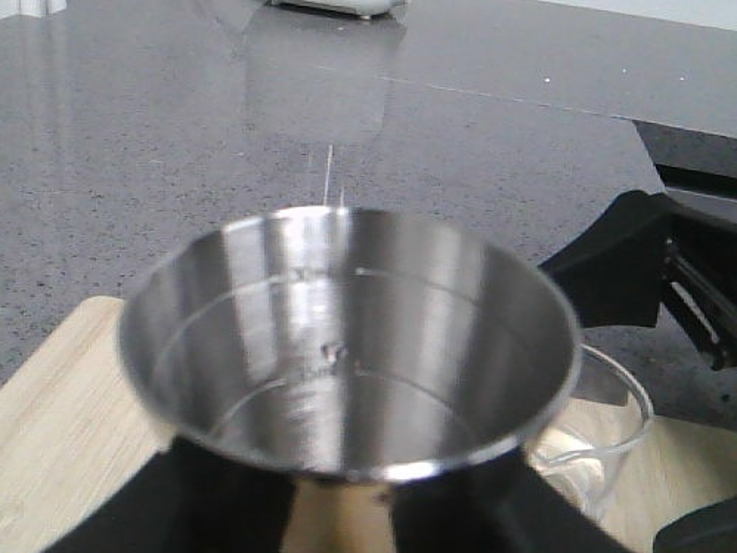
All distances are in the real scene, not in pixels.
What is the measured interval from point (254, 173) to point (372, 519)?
1.410 feet

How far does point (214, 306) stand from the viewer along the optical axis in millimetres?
114

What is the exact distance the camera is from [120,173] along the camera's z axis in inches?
17.95

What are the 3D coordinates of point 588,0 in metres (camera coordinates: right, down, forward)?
(0.355, -0.445, 1.173)

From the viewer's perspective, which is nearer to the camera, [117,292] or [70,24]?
[117,292]

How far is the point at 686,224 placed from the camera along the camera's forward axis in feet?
0.885

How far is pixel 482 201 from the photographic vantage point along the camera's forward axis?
49.5 centimetres

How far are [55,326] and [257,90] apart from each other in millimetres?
363

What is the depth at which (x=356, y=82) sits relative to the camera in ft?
2.270

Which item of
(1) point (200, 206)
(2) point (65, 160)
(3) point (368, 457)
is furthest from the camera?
(2) point (65, 160)

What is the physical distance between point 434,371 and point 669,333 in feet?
0.974

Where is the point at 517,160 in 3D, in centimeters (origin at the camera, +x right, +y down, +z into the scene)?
(11.7, -9.1, 57.1)

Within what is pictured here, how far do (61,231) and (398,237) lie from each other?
1.034ft

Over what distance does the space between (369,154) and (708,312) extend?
310 mm

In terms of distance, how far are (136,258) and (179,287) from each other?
285 millimetres

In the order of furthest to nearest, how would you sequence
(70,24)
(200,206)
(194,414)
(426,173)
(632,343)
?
1. (70,24)
2. (426,173)
3. (200,206)
4. (632,343)
5. (194,414)

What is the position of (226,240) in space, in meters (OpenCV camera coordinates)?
(-0.022, -0.006, 0.113)

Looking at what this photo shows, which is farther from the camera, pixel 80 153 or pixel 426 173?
pixel 426 173

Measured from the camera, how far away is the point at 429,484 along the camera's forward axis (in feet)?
0.224

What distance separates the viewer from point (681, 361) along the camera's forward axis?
0.366 meters

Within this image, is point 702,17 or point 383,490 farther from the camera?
point 702,17

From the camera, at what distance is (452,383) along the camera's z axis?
125mm

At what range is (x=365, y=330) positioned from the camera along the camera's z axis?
0.130 metres
